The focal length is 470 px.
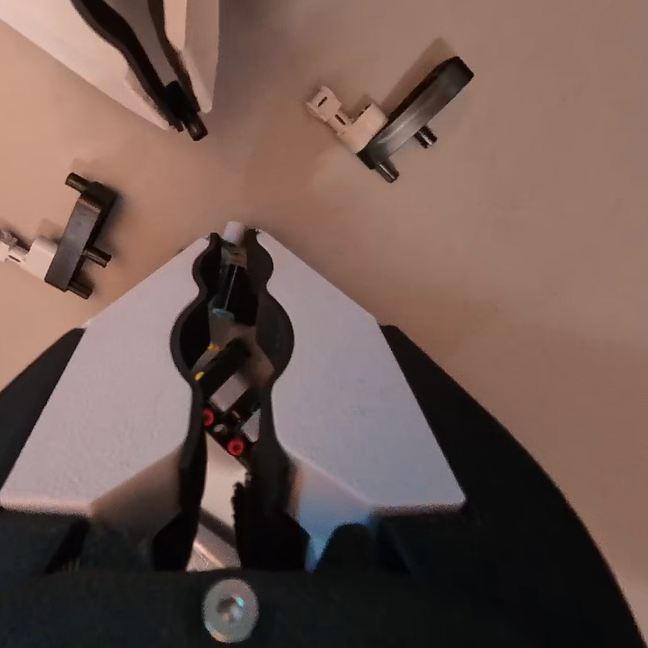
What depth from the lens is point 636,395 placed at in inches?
8.56

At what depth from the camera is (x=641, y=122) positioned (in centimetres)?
17.9

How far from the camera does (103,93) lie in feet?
0.443

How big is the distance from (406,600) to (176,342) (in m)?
0.056

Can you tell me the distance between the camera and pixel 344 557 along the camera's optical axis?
61 millimetres

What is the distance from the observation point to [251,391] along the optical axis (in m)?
0.180

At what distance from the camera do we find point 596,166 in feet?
0.594

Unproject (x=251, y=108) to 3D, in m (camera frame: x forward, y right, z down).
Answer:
(0.148, -0.026, -0.073)

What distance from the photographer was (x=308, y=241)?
0.549 ft

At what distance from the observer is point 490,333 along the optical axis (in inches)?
7.68

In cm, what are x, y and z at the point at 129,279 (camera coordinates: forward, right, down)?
(15.7, -7.2, -1.7)

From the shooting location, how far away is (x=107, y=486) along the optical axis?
62mm

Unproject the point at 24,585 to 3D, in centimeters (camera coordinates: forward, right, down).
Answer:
(5.1, -3.6, 3.0)
